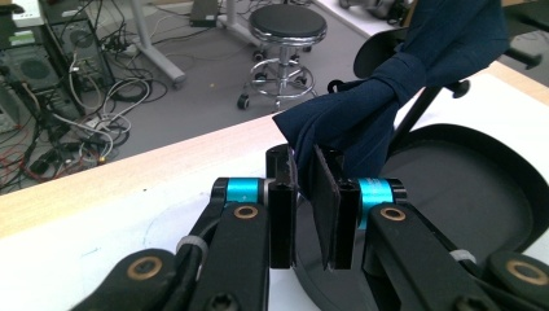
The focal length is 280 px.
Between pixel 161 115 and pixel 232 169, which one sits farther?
pixel 161 115

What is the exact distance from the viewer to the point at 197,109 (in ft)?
4.581

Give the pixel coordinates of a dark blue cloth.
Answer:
[381,97]

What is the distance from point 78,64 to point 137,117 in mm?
362

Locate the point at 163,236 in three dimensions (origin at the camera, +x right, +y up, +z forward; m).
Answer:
(-0.104, -0.076, 0.263)

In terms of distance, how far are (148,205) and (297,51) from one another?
5.402 feet

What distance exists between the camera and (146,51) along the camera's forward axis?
160.8 centimetres

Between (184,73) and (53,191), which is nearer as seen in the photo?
(53,191)

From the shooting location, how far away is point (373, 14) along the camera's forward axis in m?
2.199

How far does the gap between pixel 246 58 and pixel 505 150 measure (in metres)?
1.593

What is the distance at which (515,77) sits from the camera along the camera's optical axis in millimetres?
536

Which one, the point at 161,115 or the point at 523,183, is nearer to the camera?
the point at 523,183

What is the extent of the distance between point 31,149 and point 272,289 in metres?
1.365

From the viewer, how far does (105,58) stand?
1371 mm

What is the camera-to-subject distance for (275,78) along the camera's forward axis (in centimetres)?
151.2

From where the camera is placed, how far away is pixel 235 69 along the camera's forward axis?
5.425 feet

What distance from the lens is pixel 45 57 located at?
106.0 centimetres

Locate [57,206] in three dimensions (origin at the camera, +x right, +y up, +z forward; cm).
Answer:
(-23.1, -5.4, 29.7)
